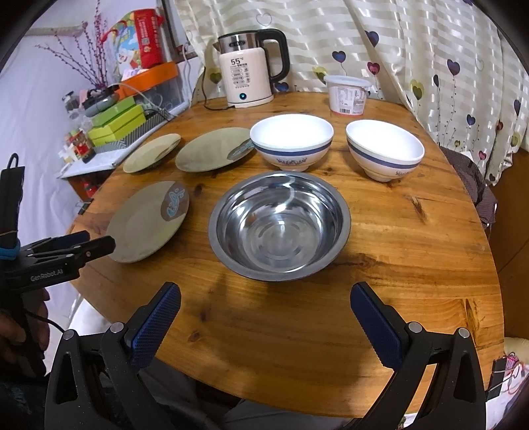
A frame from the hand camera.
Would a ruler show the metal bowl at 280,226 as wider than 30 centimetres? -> no
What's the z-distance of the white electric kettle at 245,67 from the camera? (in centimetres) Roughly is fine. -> approximately 42 centimetres
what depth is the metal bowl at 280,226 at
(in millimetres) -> approximately 216 millimetres
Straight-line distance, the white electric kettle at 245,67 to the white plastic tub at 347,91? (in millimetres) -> approximately 274 millimetres
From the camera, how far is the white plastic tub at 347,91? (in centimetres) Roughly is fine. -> approximately 35 centimetres
